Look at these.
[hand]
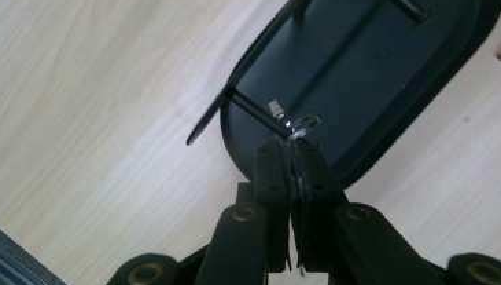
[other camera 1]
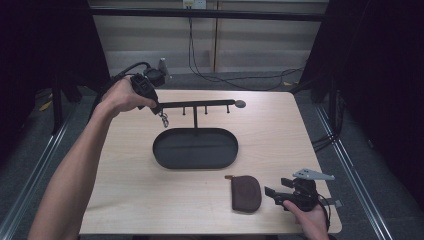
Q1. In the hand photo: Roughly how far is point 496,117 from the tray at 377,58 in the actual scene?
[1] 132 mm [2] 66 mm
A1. 1

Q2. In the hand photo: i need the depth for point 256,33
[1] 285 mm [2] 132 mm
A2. 1

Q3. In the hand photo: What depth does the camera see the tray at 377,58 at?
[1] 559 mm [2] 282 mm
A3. 2

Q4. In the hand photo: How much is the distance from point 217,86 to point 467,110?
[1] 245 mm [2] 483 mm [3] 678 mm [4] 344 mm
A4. 1

